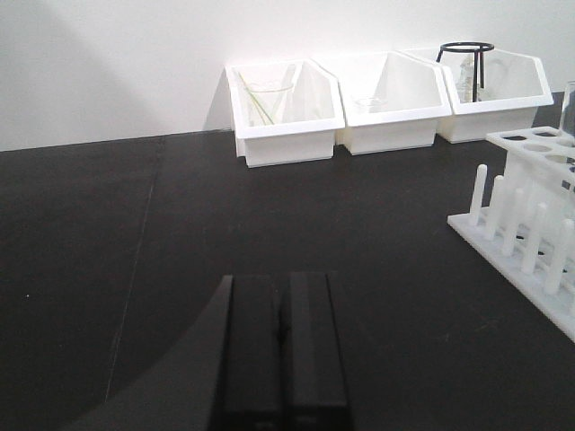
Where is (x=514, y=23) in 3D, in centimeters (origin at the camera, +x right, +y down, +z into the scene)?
(44.5, -32.7, 83.9)

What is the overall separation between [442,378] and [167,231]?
1.059 feet

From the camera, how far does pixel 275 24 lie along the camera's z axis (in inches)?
30.31

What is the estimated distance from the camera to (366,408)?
7.0 cm

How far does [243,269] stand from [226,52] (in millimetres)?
480

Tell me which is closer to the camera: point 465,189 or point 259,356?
point 259,356

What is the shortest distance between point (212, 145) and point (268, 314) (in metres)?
0.672

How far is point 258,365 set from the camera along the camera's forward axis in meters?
0.083

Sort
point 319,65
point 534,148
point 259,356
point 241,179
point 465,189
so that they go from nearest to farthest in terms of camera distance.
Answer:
point 259,356
point 534,148
point 465,189
point 241,179
point 319,65

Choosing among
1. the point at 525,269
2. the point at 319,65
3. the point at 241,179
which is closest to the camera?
the point at 525,269

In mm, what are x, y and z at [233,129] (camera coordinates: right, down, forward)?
(-84, -124, 821)

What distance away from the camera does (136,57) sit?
75.6 centimetres

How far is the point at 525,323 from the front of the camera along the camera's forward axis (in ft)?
1.121

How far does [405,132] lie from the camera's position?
662mm

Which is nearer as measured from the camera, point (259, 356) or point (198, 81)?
point (259, 356)

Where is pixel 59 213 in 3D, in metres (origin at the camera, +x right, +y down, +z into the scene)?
(-0.277, 0.021, 0.563)

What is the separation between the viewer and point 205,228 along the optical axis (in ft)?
1.657

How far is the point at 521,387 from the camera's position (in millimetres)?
292

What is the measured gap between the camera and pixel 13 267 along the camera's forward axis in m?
0.457

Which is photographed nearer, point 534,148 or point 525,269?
point 525,269

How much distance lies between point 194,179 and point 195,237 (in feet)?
0.530

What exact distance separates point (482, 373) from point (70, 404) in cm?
28.1

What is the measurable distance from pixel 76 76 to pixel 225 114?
0.257 meters
